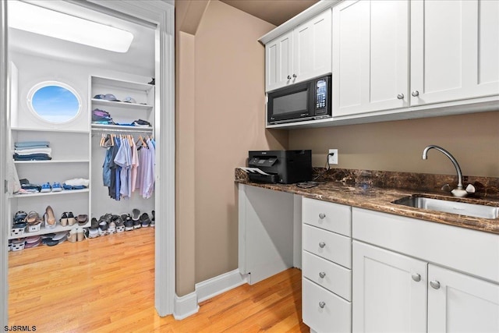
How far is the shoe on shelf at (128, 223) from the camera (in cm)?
351.8
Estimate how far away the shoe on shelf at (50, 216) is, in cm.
310.9
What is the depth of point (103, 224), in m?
3.32
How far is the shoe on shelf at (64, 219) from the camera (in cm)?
313.8
